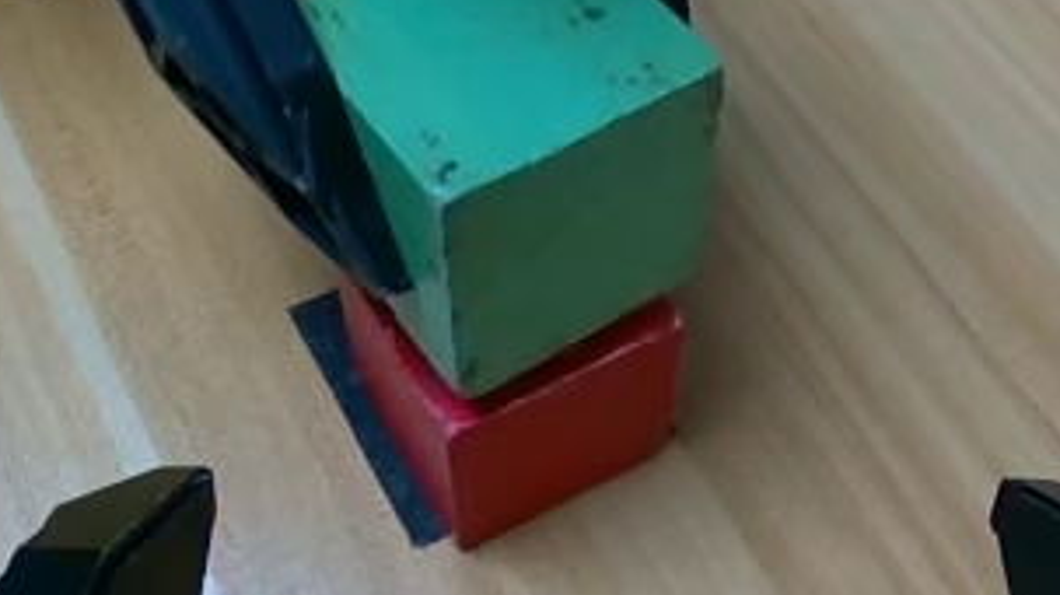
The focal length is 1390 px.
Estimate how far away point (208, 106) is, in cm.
17.7
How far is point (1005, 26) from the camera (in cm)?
27.9
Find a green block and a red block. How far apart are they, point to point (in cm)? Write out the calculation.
Green block: at (533, 103), depth ≈ 16.6 cm
Red block: at (502, 456), depth ≈ 20.7 cm
Gap in the image plane ≈ 4.2 cm
Depth gap = 20.7 − 16.6 = 4.1 cm
Total distance = √(gap in the image plane² + depth gap²) = √(4.2² + 4.1²) = 5.9 cm
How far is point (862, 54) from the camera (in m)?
0.277
